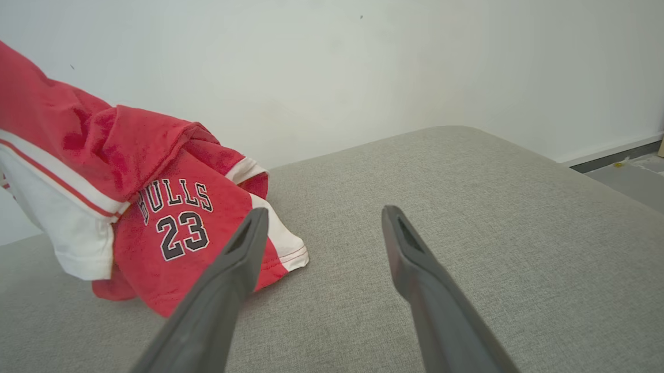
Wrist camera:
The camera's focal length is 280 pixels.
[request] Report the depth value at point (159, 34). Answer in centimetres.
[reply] 54.5
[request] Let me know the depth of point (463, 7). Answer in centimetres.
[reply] 59.6
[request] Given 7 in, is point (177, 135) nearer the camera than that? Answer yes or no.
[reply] No.
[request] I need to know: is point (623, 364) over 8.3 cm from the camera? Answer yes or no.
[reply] Yes.
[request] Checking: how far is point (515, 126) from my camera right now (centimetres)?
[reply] 71.5
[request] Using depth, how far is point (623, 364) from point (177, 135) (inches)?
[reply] 13.1
